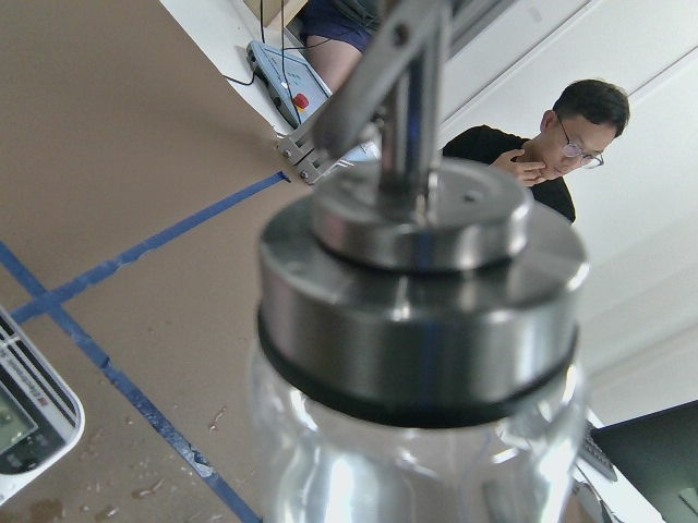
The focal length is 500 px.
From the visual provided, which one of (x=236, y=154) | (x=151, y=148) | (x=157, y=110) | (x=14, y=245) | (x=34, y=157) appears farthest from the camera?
(x=236, y=154)

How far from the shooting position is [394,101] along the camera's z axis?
0.223 metres

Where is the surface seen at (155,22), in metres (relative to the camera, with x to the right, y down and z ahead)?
(-0.226, -0.276, 0.584)

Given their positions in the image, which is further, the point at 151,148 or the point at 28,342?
the point at 151,148

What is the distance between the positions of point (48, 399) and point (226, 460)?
121 millimetres

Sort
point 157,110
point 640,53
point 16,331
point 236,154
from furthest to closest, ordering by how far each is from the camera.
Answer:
1. point 640,53
2. point 236,154
3. point 157,110
4. point 16,331

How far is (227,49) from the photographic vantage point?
96.4cm

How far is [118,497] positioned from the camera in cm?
26.0

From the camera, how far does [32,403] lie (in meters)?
0.236

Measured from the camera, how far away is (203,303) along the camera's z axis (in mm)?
386

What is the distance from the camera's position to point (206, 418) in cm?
33.0

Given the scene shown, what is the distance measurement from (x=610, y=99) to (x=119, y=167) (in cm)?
127.1

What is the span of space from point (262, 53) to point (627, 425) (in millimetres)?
923

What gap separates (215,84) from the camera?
1.992 feet

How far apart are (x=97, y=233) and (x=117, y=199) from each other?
4.2 cm

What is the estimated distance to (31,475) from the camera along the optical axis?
0.714ft

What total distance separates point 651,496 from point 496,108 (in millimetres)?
1831

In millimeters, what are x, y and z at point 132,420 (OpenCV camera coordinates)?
(-126, 93, 291)

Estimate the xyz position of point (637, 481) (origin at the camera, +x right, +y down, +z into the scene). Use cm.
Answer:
(47.4, 36.6, 82.9)

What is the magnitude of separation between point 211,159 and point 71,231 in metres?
0.197

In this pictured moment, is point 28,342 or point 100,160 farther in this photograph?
point 100,160

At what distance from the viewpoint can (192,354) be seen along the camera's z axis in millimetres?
351
